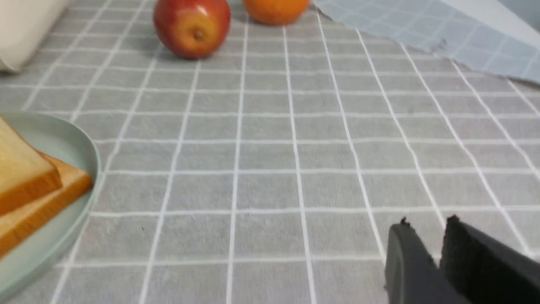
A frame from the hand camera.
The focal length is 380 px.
The scene depth at the spot at pixel (495, 230) is 26.1cm.
The scene depth at the spot at pixel (400, 81) is 40.7cm.
The scene depth at the spot at pixel (431, 125) is 35.0cm.
The scene depth at the spot at pixel (443, 233) is 25.8cm.
The scene depth at the spot at pixel (475, 14) is 53.0cm.
The scene depth at the spot at pixel (450, 13) is 53.0cm.
In camera coordinates, the spot at pixel (382, 234) has a depth of 25.6cm.
